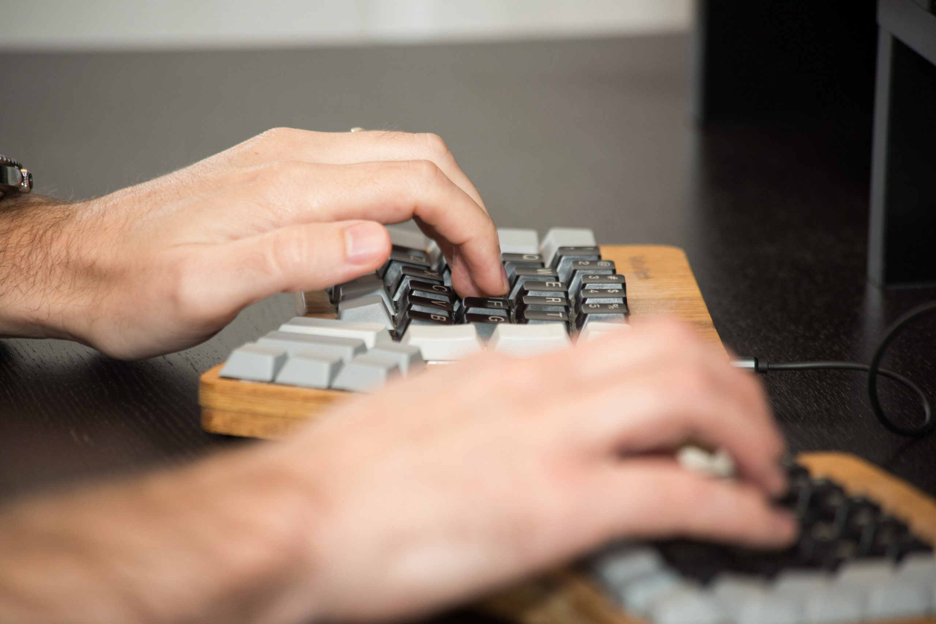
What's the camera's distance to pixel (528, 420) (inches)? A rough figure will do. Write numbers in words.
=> sixteen inches
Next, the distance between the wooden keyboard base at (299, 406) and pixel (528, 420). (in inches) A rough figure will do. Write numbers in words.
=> four inches
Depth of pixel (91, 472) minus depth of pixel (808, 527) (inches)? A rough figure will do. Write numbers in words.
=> three inches
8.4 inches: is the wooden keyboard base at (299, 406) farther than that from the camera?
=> yes
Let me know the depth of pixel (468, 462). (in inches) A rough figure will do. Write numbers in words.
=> fifteen inches
